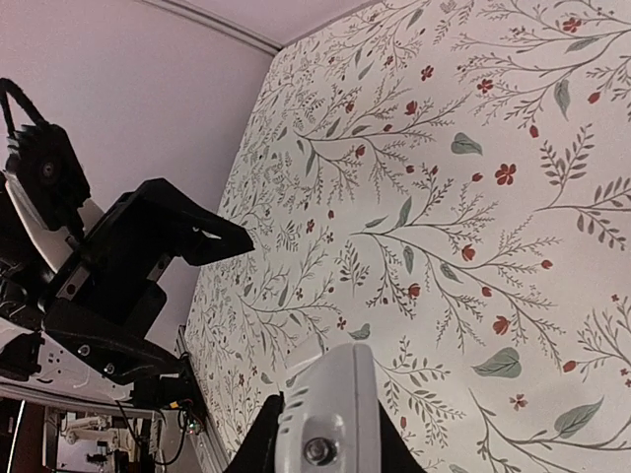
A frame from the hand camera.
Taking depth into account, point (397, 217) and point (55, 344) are 21.0 inches apart.
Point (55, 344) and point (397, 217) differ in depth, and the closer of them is point (397, 217).
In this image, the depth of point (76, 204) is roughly 5.9 inches.
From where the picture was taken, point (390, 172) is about 11.8 inches away.
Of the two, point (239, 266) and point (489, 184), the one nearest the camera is point (489, 184).
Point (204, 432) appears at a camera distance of 21.0 inches.
